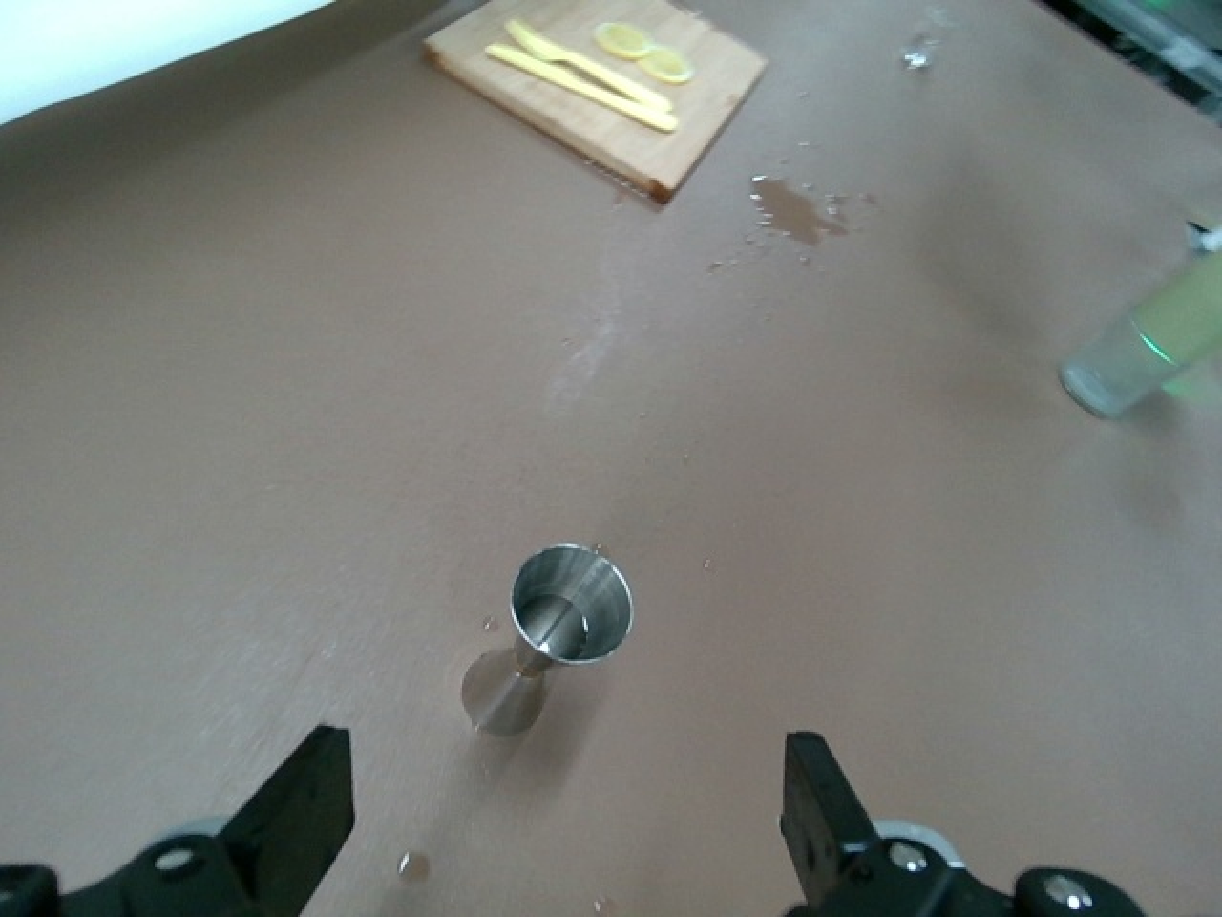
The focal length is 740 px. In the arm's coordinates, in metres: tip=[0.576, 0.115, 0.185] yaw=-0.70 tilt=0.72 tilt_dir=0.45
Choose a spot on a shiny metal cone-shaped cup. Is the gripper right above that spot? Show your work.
Shiny metal cone-shaped cup: at (569, 606)
Spot straight below the gripper: (445, 836)
Error right in the picture ≈ 0.031 m
Error up in the picture ≈ 0.078 m
Picture right, in the arm's axes = (cos(yaw), sin(yaw)) = (cos(-0.70), sin(-0.70)) = (0.765, -0.644)
Picture up, in the arm's axes = (-sin(yaw), cos(yaw)) = (0.644, 0.765)
Move = error right × picture right + error up × picture up = 0.031 × (0.765, -0.644) + 0.078 × (0.644, 0.765) = (0.074, 0.040) m
New position = tip + move = (0.576, 0.115) + (0.074, 0.040) = (0.650, 0.155) m
Length of the move = √(0.074² + 0.040²) = 0.084 m
Lined up (within 0.02 m)? 0.084 ≥ 0.02, so no
